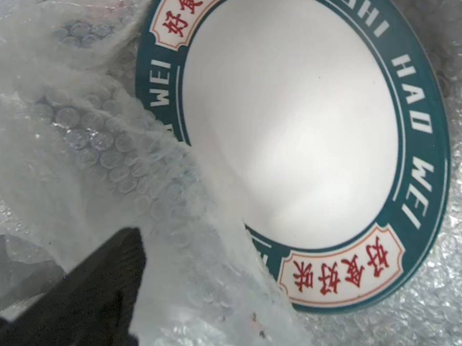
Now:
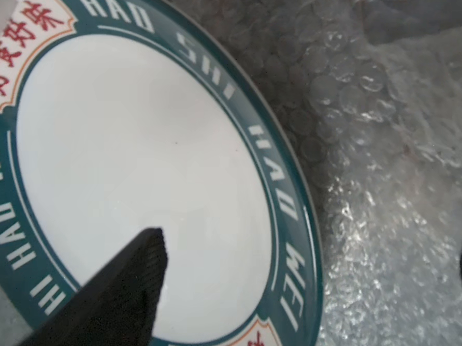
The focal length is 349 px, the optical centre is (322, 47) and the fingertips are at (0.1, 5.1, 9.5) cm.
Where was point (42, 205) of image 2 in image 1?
[194, 126]
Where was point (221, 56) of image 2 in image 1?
[382, 0]
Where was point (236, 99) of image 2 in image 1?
[385, 36]
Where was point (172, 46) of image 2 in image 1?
out of view
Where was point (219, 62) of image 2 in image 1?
[377, 6]
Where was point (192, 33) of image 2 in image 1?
out of view
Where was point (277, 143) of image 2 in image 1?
[422, 69]
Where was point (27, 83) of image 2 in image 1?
[200, 27]
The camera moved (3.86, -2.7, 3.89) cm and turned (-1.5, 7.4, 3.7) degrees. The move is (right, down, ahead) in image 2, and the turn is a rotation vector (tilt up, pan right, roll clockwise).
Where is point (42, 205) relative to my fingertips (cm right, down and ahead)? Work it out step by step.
Match in image 1: (194, 126)
Lens distortion: small
Corrected for the turn = (194, 126) rotated by (1.5, -7.4, -3.7) degrees = (147, 131)
Disparity in x = 147 - 42 = 105 px
Pixels from centre = 147 - 322 = -175 px
Depth = (focal length × move right - pixels from centre × move ahead) / disparity = (349 × 3.86 - (-175) × 3.89) / 105 = (1347.14 - (-680.75)) / 105 = 2027.89 / 105 = 19.3 cm
Right of the camera ≈ -15.5 cm
Down from the camera ≈ 8.1 cm
Offset = (right, down, depth) - fingertips = (-15.5, 8.1, 19.3) - (0.1, 5.1, 9.5) = (-15.6, 3.0, 9.8) cm
Would the fingertips close on that exact spot? no
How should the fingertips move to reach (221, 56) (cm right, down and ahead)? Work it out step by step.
Match in image 1: (382, 0)
Lens distortion: small
Corrected for the turn = (382, 0) rotated by (1.5, -7.4, -3.7) degrees = (333, -11)
Disparity in x = 333 - 221 = 112 px
Pixels from centre = 333 - 322 = 11 px
Depth = (focal length × move right - pixels from centre × move ahead) / disparity = (349 × 3.86 - 11 × 3.89) / 112 = (1347.14 - 42.79) / 112 = 1304.35 / 112 = 11.6 cm
Right of the camera = (x - centre x) × depth / focal length = (221 - 322) × 11.6 / 349 = -3.4 cm
Down from the camera = (y - centre y) × depth / focal length = (56 - 47) × 11.6 / 349 = 0.3 cm
Offset = (right, down, depth) - fingertips = (-3.4, 0.3, 11.6) - (0.1, 5.1, 9.5) = (-3.5, -4.8, 2.1) cm
Would the fingertips close on that exact spot? no
